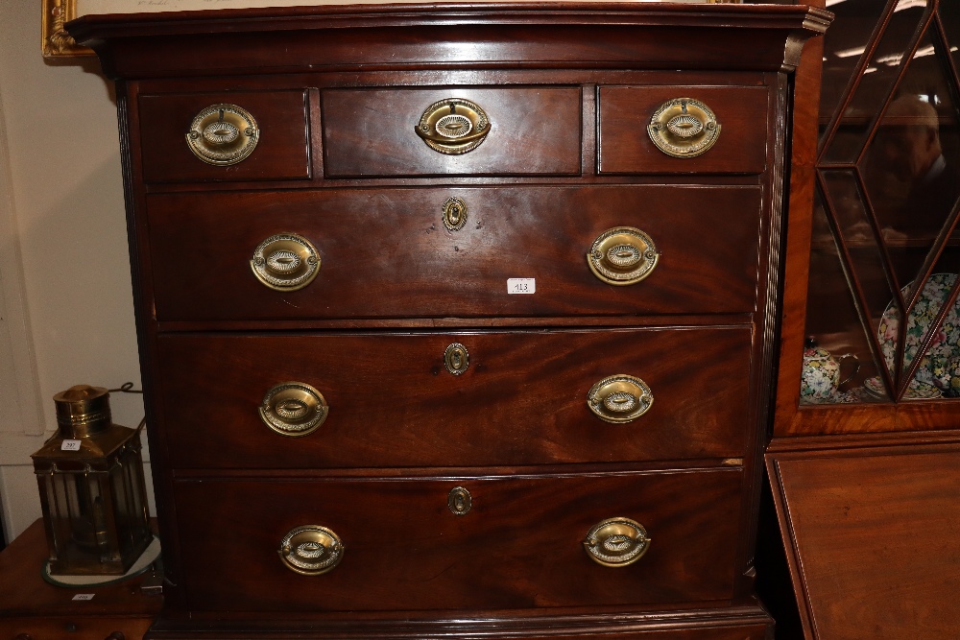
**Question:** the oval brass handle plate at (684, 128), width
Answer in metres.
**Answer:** 0.10

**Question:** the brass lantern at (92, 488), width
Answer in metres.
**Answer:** 0.18

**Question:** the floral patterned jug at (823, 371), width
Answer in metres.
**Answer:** 0.08

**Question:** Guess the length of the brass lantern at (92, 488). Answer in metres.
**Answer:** 0.33

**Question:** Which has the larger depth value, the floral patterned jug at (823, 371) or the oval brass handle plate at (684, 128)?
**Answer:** floral patterned jug

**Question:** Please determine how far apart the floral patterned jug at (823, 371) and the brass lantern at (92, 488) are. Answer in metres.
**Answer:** 1.25

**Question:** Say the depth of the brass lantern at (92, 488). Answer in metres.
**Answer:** 1.32

